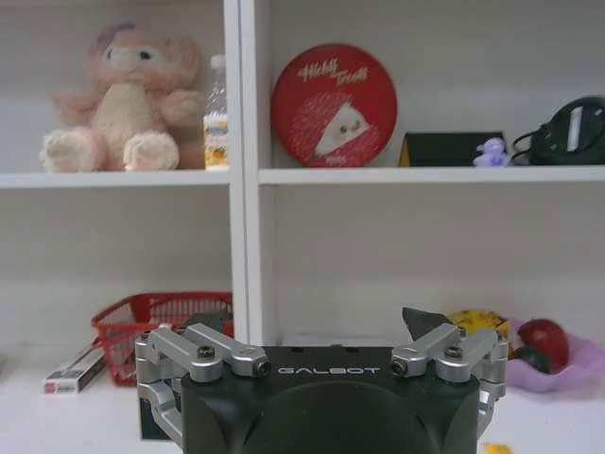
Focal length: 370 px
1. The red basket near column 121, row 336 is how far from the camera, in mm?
Estimated at 575 mm.
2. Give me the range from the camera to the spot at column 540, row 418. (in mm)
The depth is 509 mm.
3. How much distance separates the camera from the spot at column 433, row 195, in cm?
I'd say 71.6 cm.
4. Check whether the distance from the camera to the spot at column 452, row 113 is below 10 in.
Nope
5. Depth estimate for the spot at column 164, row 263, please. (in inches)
I'd say 29.4 in.
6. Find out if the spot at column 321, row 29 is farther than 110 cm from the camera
Nope
